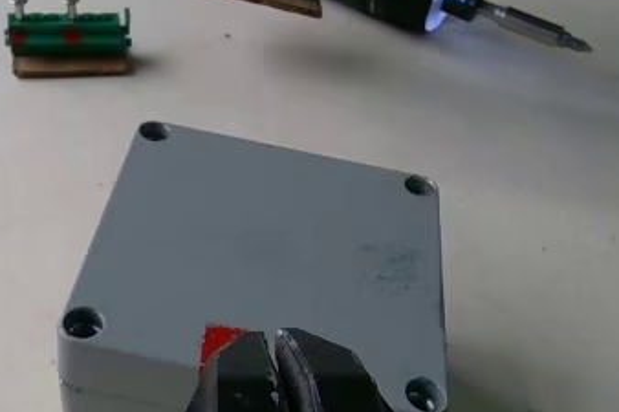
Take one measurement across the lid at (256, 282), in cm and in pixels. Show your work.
Physical span ≈ 7.7 cm
Edges: (88, 249), (441, 320)
Apparent span = √((441 - 88)² + (320 - 249)²) = 360 px
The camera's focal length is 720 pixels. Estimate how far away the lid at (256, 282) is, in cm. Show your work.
Depth = focal length · physical span / apparent span = 720 · 7.7 / 360 = 15.4 cm
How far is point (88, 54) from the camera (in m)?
0.285
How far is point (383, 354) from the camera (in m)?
0.141
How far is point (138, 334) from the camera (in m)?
0.141
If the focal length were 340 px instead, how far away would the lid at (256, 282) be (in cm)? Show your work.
Depth = focal length · physical span / apparent span = 340 · 7.7 / 360 = 7.3 cm
